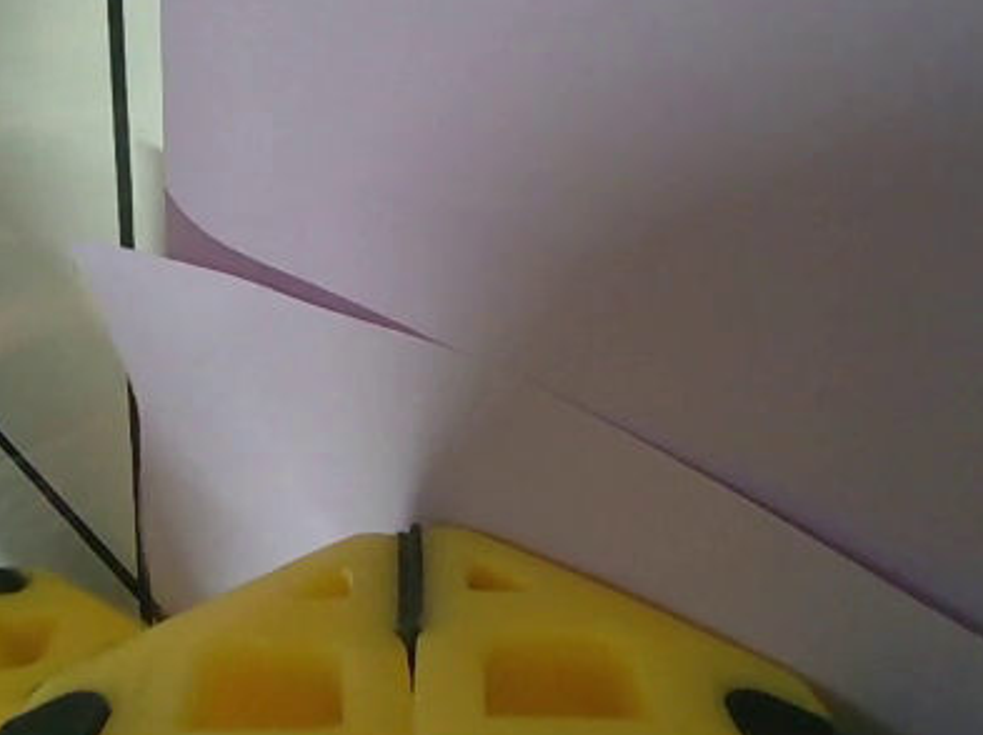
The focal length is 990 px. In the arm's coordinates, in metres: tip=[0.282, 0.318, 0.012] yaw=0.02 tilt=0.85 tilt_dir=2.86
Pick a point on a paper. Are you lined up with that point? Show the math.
Paper: at (306, 426)
Where the gripper would land if lowered vertically: (442, 571)
Error right in the picture ≈ -0.020 m
Error up in the picture ≈ 0.008 m
Picture right, in the arm's axes = (cos(yaw), sin(yaw)) = (cos(0.02), sin(0.02)) = (1.000, 0.020)
Picture up, in the arm's axes = (-sin(yaw), cos(yaw)) = (-0.020, 1.000)
Move = error right · picture right + error up · picture up = -0.020 · (1.000, 0.020) + 0.008 · (-0.020, 1.000) = (-0.020, 0.008) m
Target = tip + move = (0.282, 0.318) + (-0.020, 0.008) = (0.262, 0.326) m
Length of the move = √((-0.020)² + 0.008²) = 0.022 m
Lined up (within 0.02 m)? 0.022 ≥ 0.02, so no
